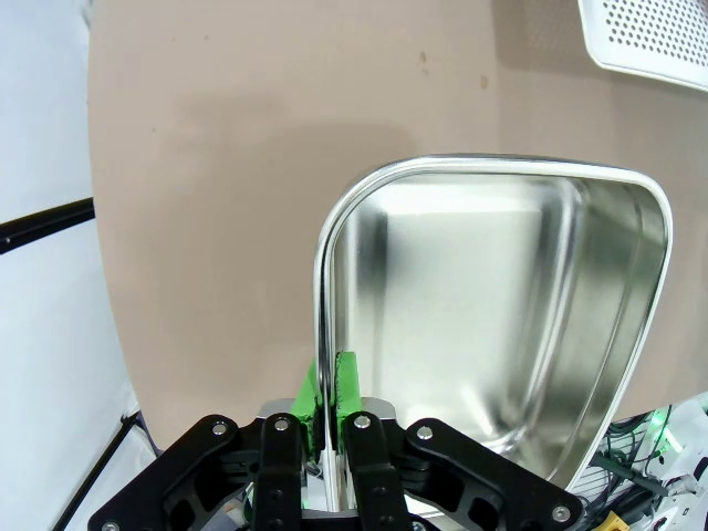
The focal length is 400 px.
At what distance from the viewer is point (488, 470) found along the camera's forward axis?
0.086 meters

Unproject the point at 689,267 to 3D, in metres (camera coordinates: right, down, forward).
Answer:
(0.425, -0.005, 0.382)

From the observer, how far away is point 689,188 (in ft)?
1.149

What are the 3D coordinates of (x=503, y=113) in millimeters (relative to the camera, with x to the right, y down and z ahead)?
(134, -141, 324)

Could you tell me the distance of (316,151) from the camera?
330 millimetres

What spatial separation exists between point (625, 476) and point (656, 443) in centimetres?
10.7

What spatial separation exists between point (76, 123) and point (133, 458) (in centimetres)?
126.9

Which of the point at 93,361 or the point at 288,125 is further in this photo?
the point at 93,361

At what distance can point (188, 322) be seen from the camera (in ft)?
1.227

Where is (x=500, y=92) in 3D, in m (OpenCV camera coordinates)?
(0.130, -0.159, 0.318)

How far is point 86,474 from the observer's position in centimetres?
105.2

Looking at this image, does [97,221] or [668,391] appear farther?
[668,391]

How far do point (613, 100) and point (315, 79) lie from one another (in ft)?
0.964

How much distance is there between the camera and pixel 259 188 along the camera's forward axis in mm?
337

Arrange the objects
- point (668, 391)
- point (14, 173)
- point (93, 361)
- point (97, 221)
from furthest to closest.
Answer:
point (93, 361) > point (14, 173) > point (668, 391) > point (97, 221)

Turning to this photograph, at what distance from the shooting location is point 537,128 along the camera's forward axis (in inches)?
12.94

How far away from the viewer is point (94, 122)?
12.04 inches

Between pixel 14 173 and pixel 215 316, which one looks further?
pixel 14 173

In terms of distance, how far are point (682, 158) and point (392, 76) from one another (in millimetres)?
348

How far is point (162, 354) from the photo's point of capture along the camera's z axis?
38.5 centimetres

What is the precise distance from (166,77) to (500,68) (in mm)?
297

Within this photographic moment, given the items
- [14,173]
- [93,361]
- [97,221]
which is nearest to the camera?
[97,221]

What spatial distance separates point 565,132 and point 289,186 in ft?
0.866
